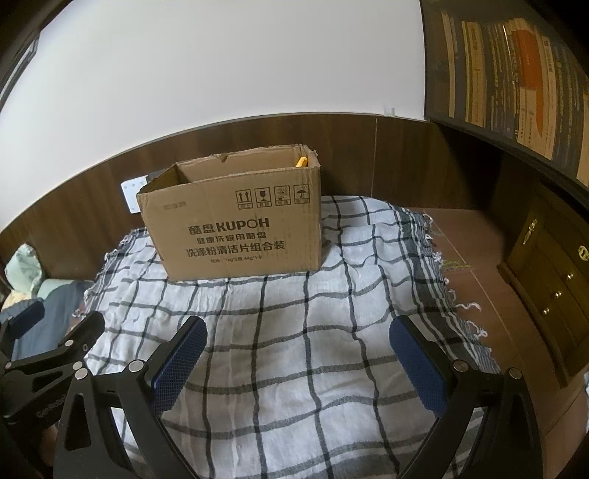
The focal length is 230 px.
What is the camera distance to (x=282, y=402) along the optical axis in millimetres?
183

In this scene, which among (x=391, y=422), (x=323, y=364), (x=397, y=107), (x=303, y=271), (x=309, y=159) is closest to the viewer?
(x=391, y=422)

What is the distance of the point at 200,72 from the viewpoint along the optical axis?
1.065ft

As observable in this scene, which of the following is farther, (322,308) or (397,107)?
(397,107)

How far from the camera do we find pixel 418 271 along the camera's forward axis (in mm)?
301

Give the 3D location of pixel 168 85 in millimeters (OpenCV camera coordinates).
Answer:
(-278, -362, 330)

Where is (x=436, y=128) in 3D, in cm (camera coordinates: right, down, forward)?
(29.8, -27.0, 36.8)

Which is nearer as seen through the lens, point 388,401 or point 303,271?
point 388,401

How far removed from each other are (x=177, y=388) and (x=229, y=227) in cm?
21.8

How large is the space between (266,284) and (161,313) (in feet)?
0.520

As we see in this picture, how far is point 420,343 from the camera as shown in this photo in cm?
7.5

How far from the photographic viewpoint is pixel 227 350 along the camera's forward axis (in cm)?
23.1

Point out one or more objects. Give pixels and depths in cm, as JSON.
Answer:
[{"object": "cardboard box", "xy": [236, 230], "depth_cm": 26.9}]

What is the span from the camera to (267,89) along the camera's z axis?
14.36 inches

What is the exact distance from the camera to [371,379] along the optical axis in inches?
7.59

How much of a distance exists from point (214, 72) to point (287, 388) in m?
0.542

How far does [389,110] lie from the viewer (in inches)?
14.58

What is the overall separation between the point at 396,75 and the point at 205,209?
0.462 meters
